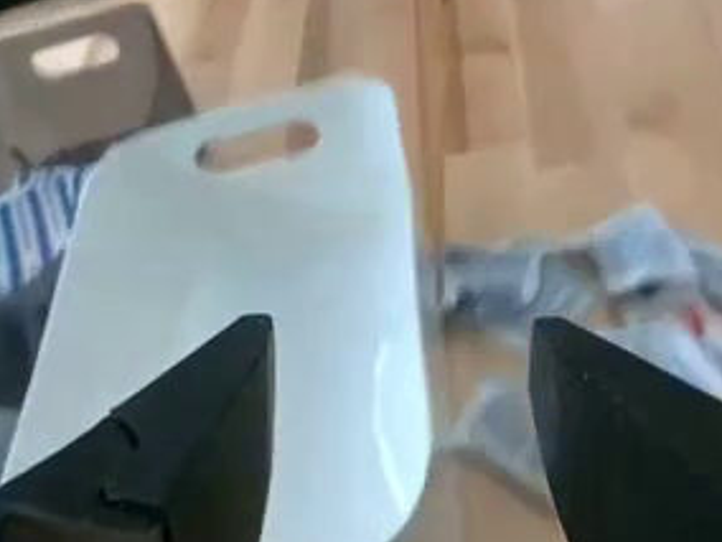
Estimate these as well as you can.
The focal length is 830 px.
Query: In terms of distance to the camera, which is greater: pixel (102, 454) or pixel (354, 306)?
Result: Pixel (354, 306)
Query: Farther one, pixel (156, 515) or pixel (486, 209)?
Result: Pixel (486, 209)
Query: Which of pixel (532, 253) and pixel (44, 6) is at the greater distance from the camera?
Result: Pixel (44, 6)
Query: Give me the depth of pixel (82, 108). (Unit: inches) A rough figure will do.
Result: Roughly 19in
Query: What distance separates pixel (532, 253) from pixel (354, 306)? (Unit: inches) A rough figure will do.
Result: Roughly 3in
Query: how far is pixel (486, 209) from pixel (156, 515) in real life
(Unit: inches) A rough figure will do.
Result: Roughly 14in
